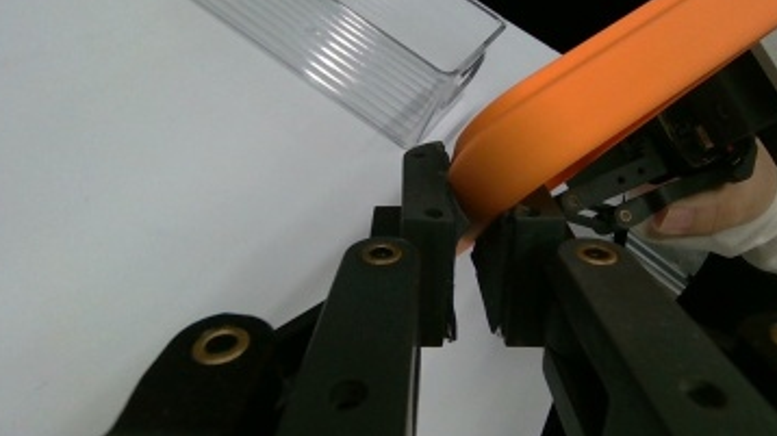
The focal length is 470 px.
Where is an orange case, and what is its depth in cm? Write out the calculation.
Position in the image: (600, 92)
Edges: (597, 35), (652, 116)
Size in pixels = sqrt((652 - 597)^2 + (116 - 35)^2) = 98 px
Real size ≈ 1.8 cm
Distance from the camera = focal length * real size / size in pixels = 470 * 1.8 / 98 = 8.6 cm
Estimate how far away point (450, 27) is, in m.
0.454
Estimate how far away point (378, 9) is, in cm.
42.9
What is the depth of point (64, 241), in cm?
22.5
